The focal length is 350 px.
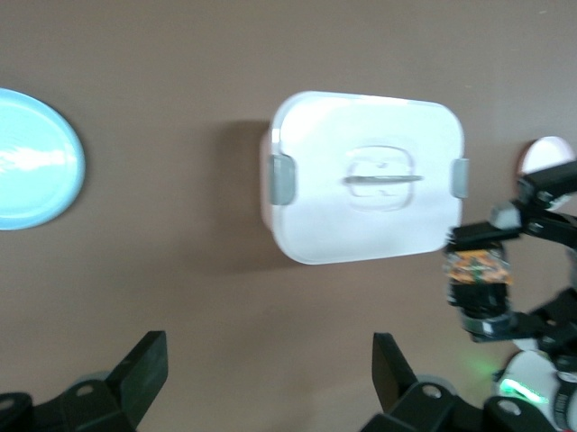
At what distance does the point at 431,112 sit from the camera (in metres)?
0.53

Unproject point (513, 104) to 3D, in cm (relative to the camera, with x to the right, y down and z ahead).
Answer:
(52.1, -27.1, 81.3)

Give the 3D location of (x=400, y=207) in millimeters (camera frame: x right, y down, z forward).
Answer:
(167, -19, 534)

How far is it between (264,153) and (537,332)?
1.386ft

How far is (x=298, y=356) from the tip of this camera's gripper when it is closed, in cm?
54.4

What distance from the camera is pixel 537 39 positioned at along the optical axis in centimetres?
81.9

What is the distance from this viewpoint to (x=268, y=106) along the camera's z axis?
59.8cm

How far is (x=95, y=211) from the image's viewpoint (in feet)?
1.70

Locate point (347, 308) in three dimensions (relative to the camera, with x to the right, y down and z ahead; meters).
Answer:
(0.112, 0.177, 0.698)

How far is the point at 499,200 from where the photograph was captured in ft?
2.72

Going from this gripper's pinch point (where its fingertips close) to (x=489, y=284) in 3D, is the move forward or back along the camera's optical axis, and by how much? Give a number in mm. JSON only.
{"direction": "forward", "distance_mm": 58}

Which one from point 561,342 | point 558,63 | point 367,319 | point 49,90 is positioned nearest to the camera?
point 561,342

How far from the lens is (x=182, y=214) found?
1.852 ft

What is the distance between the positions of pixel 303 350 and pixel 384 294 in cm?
20.5

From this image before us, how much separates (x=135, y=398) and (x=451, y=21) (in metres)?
0.86

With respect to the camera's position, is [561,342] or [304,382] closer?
[561,342]

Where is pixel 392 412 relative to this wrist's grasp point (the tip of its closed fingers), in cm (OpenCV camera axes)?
(3.7, -1.2, -7.4)

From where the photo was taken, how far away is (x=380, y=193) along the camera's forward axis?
1.697 feet

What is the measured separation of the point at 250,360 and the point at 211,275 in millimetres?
177

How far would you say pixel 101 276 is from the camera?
1.737 feet

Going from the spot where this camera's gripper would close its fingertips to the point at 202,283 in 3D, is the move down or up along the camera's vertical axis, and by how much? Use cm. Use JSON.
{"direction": "down", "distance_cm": 4.4}

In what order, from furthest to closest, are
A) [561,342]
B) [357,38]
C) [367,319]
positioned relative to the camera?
[367,319], [357,38], [561,342]

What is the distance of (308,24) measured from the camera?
2.000 ft

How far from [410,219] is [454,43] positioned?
1.464 feet

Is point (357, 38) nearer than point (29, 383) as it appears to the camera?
No

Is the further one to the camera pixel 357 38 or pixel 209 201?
pixel 357 38

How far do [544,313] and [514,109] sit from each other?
2.453 feet
